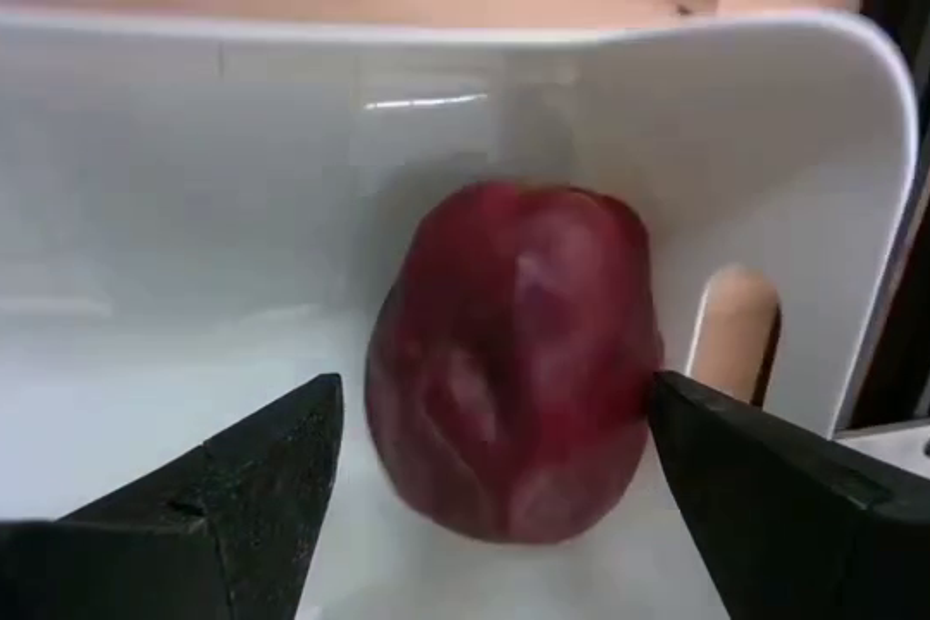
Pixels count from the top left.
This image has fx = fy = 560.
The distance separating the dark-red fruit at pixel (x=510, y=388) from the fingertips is 0.4 centimeters.
